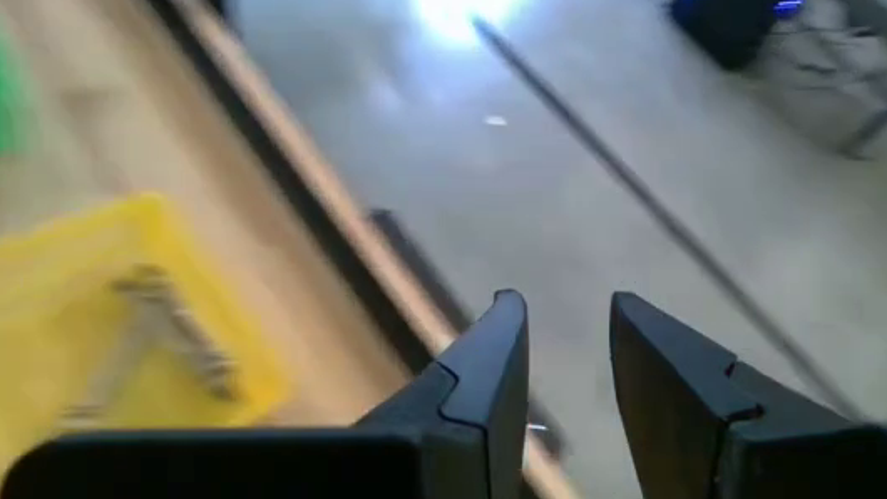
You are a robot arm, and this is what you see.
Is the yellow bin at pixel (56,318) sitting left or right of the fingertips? left
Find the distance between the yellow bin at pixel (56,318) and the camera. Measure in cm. 31.2
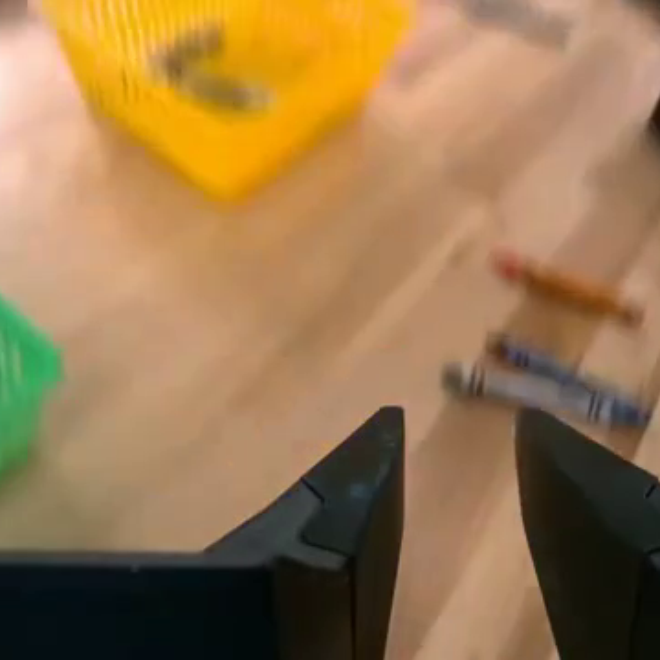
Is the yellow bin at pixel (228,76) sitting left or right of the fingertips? left
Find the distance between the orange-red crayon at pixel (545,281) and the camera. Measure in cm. 32.3
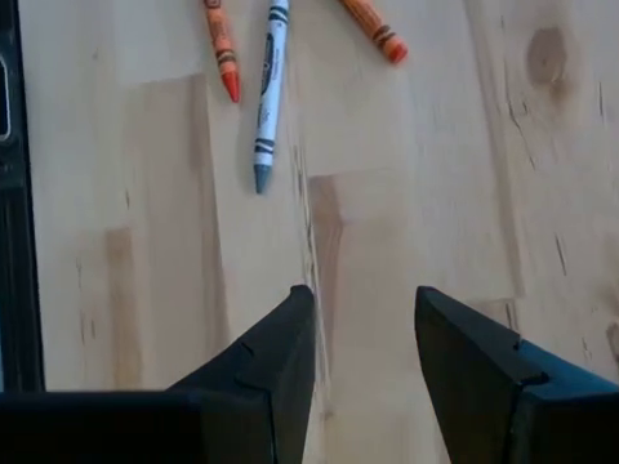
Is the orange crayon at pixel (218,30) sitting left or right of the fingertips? left
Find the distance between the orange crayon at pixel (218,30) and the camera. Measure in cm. 19.3
